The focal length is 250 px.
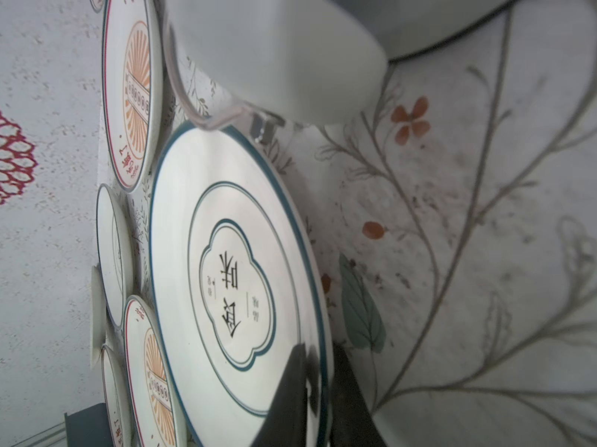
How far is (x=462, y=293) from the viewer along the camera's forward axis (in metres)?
0.062

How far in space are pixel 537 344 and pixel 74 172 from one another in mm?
591

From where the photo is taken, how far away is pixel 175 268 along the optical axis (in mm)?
194

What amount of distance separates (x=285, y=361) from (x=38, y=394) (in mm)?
869

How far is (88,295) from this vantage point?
58.8 centimetres

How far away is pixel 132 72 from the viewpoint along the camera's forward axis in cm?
25.7

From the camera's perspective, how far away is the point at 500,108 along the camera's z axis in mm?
53

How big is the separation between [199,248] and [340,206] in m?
0.112

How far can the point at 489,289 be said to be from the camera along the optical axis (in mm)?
58

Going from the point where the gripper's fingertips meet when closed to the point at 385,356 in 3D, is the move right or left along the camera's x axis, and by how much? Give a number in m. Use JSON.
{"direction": "right", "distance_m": 0.021}

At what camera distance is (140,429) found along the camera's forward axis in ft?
1.124

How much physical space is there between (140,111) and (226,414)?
0.248 meters

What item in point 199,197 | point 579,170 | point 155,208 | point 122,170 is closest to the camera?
point 579,170

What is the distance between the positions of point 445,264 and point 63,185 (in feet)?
1.907

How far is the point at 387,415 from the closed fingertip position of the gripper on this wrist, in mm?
28

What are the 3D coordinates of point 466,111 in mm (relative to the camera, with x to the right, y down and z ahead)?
(41, -26, 58)

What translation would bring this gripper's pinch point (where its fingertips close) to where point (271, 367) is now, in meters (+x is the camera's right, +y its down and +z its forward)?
(-0.020, 0.016, 0.026)

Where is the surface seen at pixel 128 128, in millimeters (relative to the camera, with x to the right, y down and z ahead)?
(-182, -96, 285)

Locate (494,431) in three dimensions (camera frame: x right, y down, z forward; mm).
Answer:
(49, 49, 60)

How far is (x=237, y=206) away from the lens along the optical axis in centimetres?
12.6

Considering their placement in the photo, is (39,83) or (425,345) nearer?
(425,345)

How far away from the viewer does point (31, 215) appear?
45.1cm

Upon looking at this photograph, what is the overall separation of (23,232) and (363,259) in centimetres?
60.5

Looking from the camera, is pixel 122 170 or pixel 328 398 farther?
pixel 122 170

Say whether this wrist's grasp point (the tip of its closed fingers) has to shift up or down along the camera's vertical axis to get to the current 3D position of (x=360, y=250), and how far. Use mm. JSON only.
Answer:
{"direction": "up", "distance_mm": 40}

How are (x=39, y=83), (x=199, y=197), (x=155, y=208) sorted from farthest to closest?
(x=39, y=83) → (x=155, y=208) → (x=199, y=197)
